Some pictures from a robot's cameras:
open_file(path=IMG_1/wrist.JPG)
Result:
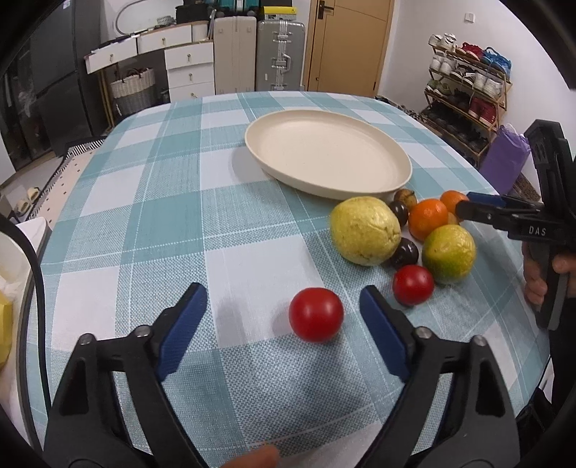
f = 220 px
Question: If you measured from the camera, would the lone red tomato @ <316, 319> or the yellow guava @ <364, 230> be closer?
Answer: the lone red tomato

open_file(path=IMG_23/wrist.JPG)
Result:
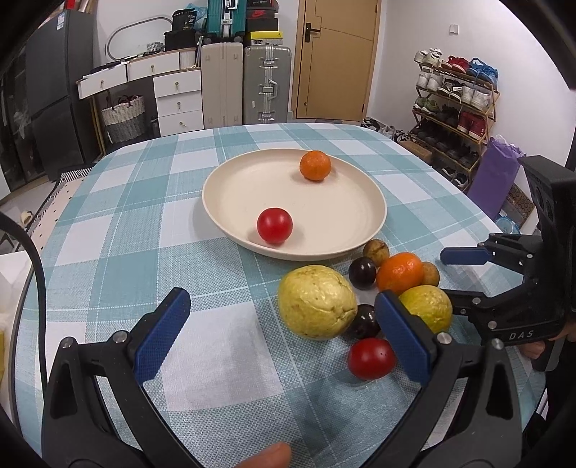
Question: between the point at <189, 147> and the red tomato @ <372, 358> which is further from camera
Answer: the point at <189, 147>

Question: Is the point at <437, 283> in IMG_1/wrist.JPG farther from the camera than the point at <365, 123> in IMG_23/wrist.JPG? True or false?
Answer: false

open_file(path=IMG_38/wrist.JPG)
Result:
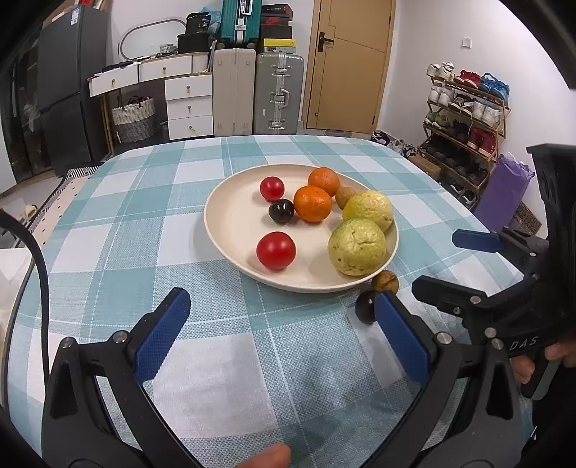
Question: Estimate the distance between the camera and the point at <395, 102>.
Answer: 81.7 inches

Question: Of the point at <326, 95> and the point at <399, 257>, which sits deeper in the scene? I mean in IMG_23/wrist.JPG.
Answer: the point at <326, 95>

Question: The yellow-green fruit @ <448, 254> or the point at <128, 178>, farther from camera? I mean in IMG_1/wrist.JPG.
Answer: the point at <128, 178>

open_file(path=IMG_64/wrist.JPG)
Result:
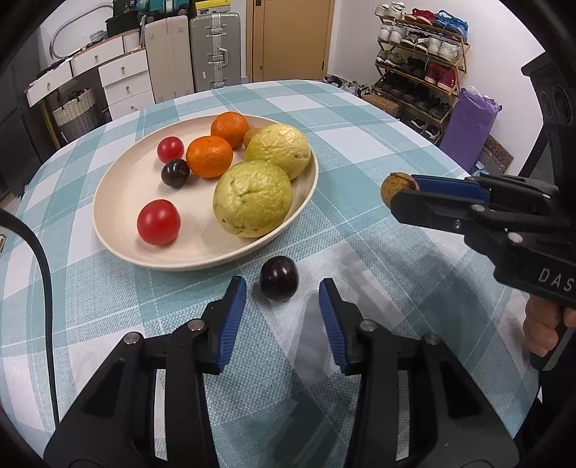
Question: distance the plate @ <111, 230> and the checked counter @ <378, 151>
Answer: 13.2 inches

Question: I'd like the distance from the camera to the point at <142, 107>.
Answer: 50.9 inches

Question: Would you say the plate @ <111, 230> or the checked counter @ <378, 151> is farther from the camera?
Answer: the checked counter

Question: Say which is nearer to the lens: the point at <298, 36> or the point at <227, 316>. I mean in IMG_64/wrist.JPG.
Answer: the point at <227, 316>

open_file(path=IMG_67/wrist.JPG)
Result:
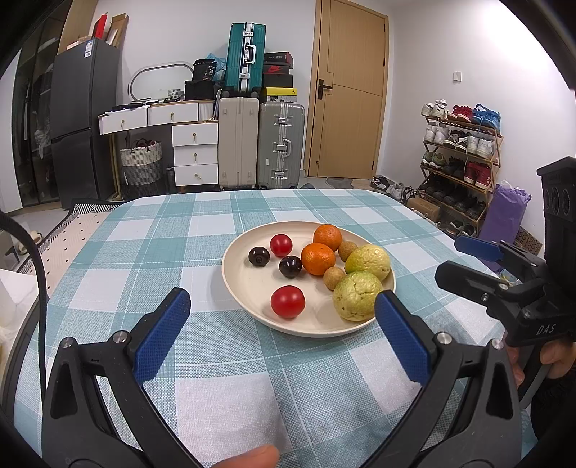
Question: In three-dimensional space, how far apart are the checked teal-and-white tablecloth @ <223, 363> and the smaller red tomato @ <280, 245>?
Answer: 7.3 inches

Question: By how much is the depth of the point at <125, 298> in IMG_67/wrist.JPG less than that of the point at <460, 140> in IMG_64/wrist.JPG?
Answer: 34.5 inches

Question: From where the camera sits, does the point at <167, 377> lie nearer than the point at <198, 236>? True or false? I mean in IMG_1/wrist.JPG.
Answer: true

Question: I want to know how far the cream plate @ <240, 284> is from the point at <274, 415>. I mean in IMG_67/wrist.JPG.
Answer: 6.5 inches

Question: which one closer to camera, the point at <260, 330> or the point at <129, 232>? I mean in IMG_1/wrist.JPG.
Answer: the point at <260, 330>

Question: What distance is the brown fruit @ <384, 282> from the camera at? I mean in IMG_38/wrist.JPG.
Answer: 7.2 inches

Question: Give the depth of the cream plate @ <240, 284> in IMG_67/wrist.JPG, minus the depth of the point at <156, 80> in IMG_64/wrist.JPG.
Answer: -36.0 inches

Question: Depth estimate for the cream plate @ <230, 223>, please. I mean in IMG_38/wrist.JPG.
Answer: 10.2 inches

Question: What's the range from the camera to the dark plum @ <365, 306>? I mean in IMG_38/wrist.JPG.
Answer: 6.8 inches

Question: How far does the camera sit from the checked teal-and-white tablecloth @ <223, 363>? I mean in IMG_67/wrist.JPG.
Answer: 6.9 inches

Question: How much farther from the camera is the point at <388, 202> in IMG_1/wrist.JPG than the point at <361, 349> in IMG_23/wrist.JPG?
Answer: 4.5 inches

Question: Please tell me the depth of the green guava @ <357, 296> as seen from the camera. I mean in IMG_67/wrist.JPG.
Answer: 8.1 inches

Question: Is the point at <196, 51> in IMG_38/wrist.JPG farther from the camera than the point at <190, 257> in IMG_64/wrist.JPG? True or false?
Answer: true

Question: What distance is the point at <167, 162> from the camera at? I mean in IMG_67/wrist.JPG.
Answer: 72.2 inches

